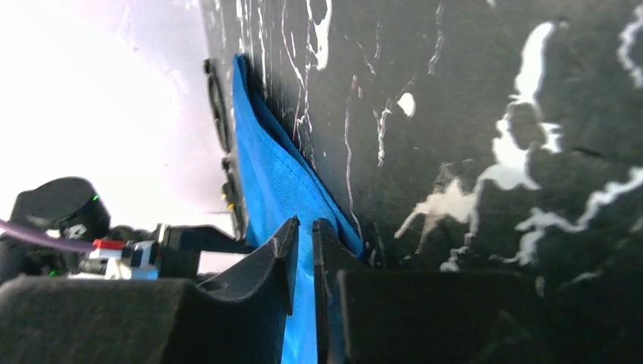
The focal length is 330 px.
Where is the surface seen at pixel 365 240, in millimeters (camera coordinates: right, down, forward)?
(16, 20, 118)

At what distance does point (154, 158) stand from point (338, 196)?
67.5 cm

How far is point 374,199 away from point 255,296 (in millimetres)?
53

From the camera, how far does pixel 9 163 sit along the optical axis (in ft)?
1.972

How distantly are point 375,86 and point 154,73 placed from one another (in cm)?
64.7

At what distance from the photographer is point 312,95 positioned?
140mm

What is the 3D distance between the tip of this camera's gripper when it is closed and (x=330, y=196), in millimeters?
19

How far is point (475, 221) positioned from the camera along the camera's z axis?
66 millimetres

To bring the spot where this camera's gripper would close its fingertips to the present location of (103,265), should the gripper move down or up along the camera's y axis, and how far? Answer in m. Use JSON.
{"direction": "down", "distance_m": 0.067}

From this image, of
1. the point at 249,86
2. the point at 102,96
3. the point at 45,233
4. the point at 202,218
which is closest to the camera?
the point at 249,86

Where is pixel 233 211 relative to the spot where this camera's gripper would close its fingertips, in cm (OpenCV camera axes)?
(-16.8, 3.4, 50.5)

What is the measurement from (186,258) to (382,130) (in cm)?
33.3

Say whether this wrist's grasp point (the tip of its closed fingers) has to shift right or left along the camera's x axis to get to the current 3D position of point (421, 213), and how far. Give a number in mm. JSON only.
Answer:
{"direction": "right", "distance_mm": 33}

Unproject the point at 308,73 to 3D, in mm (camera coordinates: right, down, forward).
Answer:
(-6, -47, 139)

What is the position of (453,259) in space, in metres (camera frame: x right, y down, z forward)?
(0.030, 0.017, 0.075)

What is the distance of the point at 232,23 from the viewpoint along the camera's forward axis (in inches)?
11.65

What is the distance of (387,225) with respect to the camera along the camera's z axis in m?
0.101

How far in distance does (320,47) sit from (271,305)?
0.299 feet

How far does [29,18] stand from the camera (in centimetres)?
51.3

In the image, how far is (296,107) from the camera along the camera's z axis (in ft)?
0.537

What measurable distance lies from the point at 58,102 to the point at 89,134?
7.2cm

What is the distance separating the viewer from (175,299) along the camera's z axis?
0.038 m

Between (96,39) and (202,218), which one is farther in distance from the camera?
(202,218)

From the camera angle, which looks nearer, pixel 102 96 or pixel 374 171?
pixel 374 171

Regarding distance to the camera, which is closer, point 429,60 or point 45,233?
point 429,60

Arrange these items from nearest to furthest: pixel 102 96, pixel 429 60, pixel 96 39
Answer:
pixel 429 60 < pixel 96 39 < pixel 102 96

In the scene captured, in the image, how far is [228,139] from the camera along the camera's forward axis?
0.570 m
